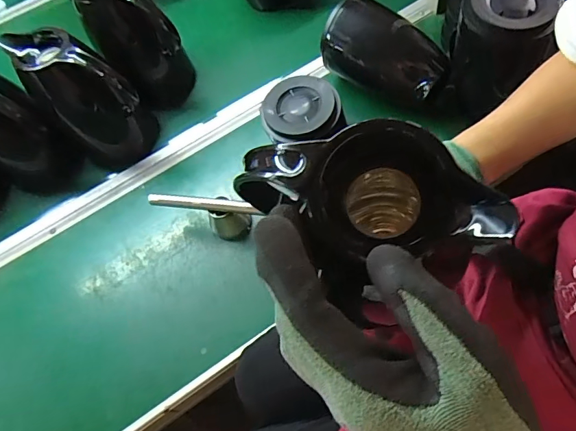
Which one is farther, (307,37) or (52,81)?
(307,37)

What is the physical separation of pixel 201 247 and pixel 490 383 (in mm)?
562

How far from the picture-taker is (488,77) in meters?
0.615

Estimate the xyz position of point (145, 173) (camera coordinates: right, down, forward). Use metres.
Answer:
(-0.229, -0.069, 0.744)

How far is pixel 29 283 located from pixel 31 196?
15.4 centimetres

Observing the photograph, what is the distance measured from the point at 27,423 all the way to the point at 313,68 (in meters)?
0.694

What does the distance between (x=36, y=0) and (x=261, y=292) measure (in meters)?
0.826

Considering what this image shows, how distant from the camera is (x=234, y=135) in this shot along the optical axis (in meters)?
0.758

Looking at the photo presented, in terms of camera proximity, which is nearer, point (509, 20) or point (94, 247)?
point (509, 20)

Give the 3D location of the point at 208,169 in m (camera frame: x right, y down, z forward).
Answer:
(-0.128, -0.077, 0.746)

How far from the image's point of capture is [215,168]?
74.4 cm

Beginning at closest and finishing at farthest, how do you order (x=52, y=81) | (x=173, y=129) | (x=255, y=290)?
1. (x=255, y=290)
2. (x=52, y=81)
3. (x=173, y=129)

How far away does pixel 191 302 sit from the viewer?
2.082ft

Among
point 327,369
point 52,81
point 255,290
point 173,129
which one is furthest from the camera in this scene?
point 173,129

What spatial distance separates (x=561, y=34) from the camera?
0.366m

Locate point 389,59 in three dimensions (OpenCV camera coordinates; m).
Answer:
(0.171, -0.257, 0.687)

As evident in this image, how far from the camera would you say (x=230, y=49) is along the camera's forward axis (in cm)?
83.4

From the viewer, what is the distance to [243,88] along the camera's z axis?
831 mm

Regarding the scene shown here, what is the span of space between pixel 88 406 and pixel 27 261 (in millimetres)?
255

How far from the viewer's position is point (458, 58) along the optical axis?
60.9cm

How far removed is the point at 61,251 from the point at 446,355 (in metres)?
0.699

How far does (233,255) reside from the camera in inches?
25.50

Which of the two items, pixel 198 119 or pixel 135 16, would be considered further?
pixel 198 119
